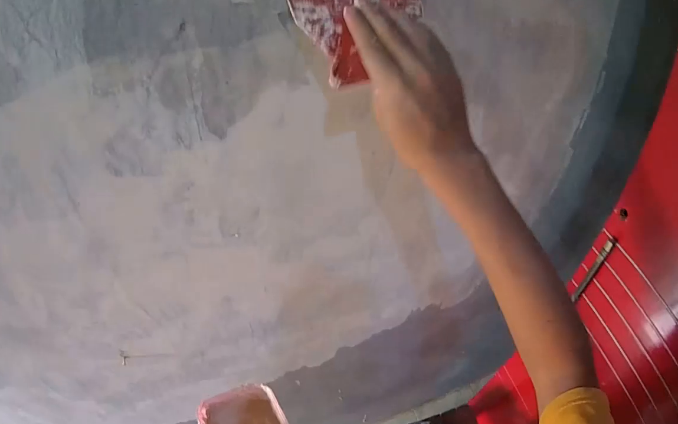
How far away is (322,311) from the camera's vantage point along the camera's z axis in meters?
0.62

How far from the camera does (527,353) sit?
294 millimetres

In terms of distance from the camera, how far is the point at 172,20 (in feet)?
0.85

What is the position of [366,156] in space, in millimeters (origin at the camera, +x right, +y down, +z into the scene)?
(34, -67, 440)

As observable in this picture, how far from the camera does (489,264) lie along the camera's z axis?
0.30 m

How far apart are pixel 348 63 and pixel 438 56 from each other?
0.08 m

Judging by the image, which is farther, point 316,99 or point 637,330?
point 637,330

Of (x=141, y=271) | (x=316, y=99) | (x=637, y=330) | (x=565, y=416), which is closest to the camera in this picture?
(x=565, y=416)

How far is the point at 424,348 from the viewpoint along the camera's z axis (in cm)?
92.9

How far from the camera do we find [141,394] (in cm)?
62.0

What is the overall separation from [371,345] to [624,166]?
794 millimetres

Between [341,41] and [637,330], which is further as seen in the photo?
[637,330]

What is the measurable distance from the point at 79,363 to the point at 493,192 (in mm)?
703

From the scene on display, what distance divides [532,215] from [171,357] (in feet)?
2.44

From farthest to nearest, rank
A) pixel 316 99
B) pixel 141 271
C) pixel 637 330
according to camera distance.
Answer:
pixel 637 330 → pixel 141 271 → pixel 316 99

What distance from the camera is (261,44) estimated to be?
0.31 metres

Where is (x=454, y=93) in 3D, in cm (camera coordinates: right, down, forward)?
(9.9, -10.0, 28.7)

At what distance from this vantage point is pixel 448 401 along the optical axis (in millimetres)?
1464

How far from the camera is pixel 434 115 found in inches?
10.84

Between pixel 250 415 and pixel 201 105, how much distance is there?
16.32 inches

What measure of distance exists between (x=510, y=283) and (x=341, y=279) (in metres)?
0.33

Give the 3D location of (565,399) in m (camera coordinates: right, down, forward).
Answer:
(0.202, 0.161, 0.241)

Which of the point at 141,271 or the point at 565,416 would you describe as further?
the point at 141,271
